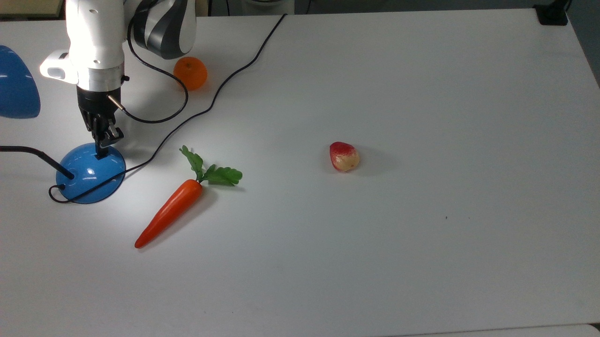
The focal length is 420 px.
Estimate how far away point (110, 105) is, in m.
0.770
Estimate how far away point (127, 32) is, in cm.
73.5
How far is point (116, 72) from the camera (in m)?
0.728
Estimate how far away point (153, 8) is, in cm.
71.6
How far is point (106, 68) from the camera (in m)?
0.712
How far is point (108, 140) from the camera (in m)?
0.805
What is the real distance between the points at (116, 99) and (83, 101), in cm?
5.6
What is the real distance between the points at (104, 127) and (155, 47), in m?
0.188
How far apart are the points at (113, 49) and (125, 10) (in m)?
0.076
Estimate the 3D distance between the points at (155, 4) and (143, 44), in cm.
7.4
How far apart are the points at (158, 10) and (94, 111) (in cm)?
21.9
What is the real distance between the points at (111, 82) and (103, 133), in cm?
13.9
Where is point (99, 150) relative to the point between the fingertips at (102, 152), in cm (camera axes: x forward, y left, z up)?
-1.9, -0.3, 0.4
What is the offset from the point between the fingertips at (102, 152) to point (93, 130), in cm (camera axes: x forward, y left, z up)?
-4.8, -0.6, 4.3
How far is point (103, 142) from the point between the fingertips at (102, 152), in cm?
6.5
